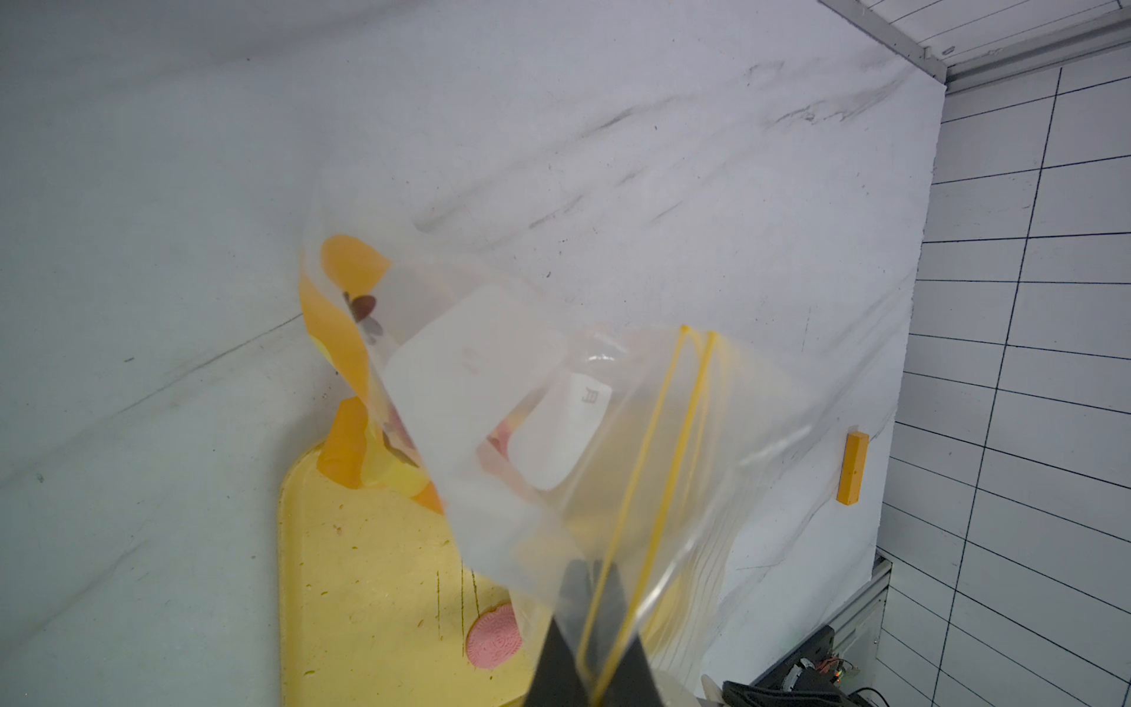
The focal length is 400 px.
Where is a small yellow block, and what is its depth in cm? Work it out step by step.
Location: (857, 440)
Edges: (847, 505), (859, 432)
Span in pixels = sqrt((859 - 847)^2 + (505 - 432)^2) = 74 px
Real span ≈ 9.6 cm
Depth = focal length * real span / span in pixels = 400 * 9.6 / 74 = 51.9 cm
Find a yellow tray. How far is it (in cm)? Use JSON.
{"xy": [383, 600], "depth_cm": 23.7}
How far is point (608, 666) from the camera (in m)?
0.066
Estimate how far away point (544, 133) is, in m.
0.247
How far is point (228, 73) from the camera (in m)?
0.169
